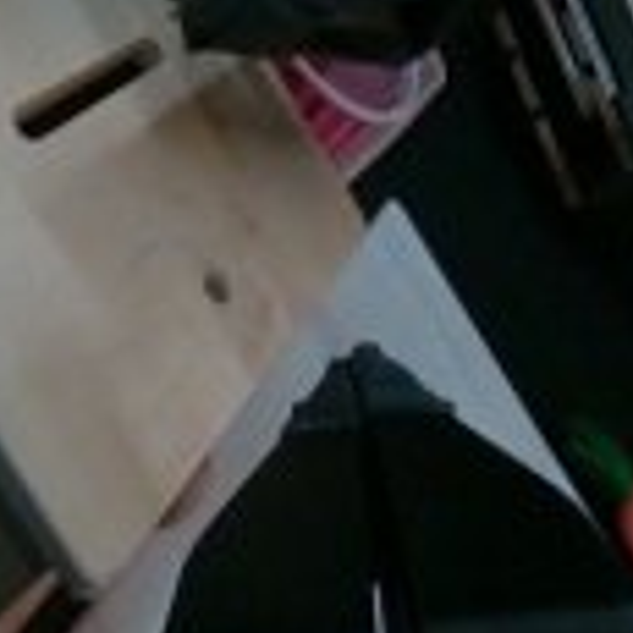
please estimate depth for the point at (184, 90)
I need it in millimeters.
249 mm
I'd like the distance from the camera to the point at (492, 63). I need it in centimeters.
65.1 cm
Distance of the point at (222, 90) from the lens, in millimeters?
260 mm
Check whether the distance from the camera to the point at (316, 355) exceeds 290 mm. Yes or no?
Yes
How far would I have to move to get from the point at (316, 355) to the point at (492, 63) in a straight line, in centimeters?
32.2 cm
